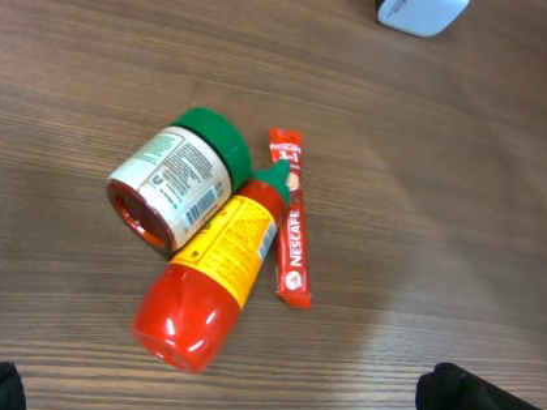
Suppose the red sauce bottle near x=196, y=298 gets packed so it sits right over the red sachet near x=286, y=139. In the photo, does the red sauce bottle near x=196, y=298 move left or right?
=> Right
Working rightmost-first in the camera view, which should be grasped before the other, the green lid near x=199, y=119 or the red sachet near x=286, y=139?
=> The red sachet
